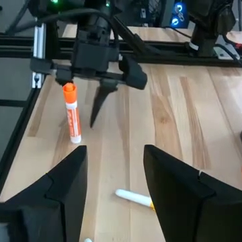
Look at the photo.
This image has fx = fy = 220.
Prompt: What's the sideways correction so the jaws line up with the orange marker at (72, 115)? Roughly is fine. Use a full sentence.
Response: In the left-right direction, the orange marker at (72, 115) is displaced from the claw by 49 mm to the left.

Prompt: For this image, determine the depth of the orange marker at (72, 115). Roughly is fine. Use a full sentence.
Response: Relative to the camera, the orange marker at (72, 115) sits at a depth of 321 mm.

